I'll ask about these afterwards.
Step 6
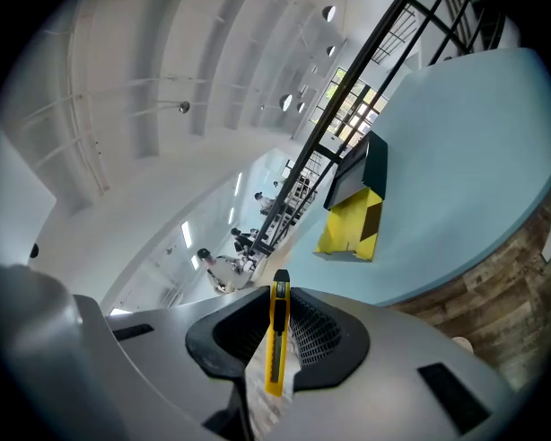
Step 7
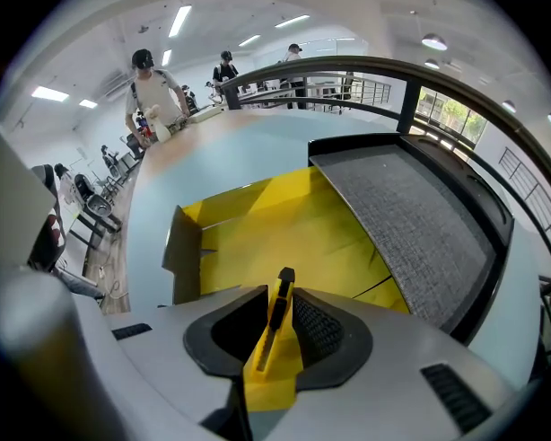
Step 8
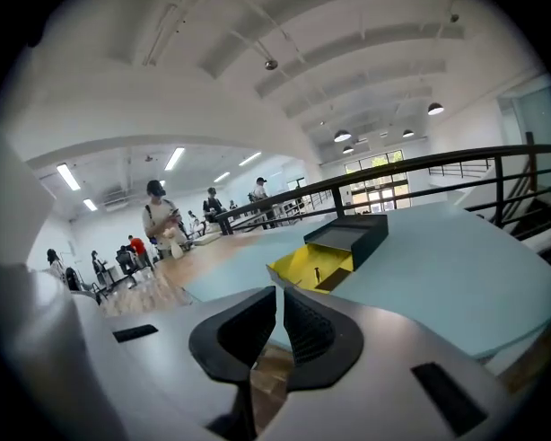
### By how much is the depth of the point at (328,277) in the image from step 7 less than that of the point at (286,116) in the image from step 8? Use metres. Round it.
3.7 metres

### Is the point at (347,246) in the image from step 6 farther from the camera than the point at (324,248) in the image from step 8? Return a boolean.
False

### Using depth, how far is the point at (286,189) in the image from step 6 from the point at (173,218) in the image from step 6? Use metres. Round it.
Around 1.7 metres

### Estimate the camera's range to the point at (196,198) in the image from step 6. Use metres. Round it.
Around 2.1 metres

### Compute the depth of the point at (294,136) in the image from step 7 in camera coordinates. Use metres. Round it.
Around 0.3 metres

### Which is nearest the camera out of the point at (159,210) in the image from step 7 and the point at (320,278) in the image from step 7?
The point at (320,278) in the image from step 7

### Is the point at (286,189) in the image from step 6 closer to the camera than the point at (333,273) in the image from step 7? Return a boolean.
False

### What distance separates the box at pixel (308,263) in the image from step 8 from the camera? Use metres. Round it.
Around 0.4 metres

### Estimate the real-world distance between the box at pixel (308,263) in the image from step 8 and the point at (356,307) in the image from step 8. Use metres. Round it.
Around 0.4 metres

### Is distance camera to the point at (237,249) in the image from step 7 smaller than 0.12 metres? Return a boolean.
False

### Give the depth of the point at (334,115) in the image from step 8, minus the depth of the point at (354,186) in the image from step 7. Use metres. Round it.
3.6 metres

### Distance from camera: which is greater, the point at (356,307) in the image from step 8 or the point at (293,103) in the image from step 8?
The point at (293,103) in the image from step 8

